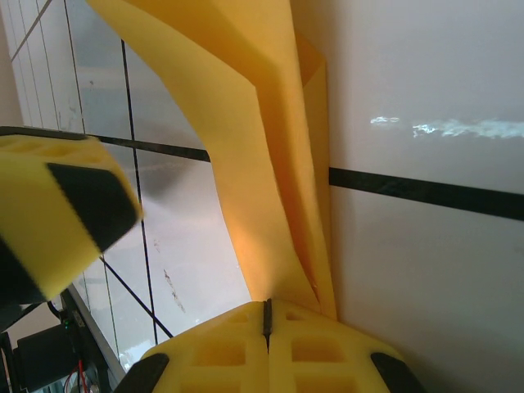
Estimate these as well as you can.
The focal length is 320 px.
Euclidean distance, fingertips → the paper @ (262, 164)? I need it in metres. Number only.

0.046

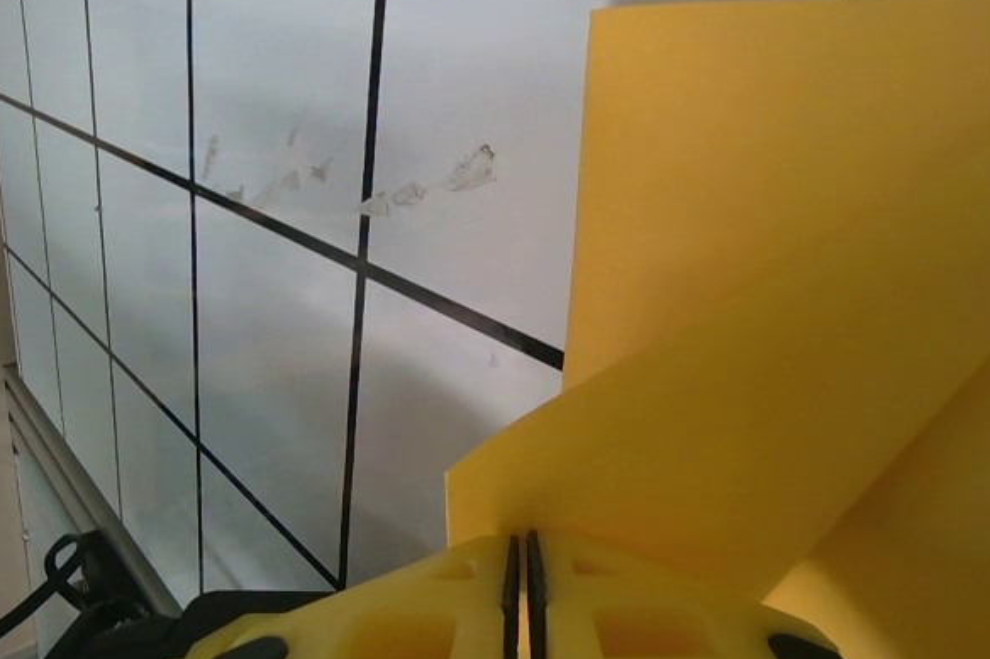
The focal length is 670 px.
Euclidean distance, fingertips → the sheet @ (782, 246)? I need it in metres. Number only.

0.057

